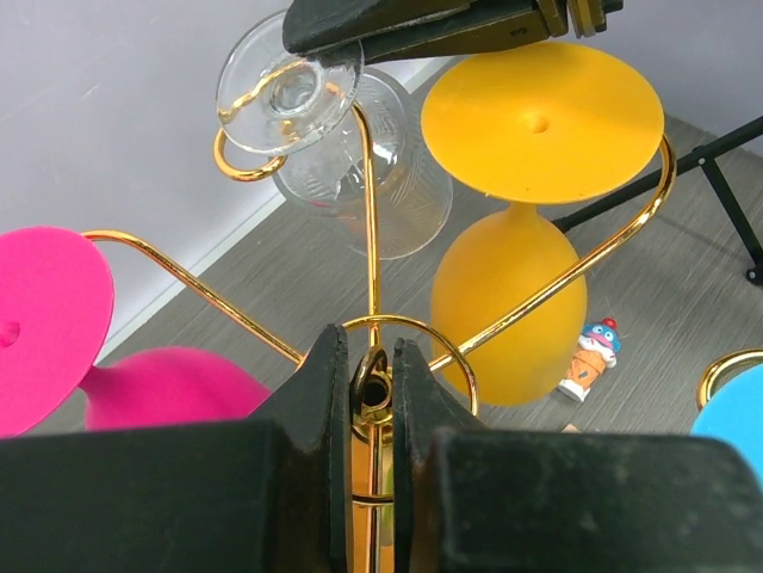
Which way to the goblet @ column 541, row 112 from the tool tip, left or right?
right
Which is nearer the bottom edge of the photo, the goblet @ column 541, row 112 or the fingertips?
the fingertips
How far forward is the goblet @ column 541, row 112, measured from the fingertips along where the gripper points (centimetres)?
6.4 cm
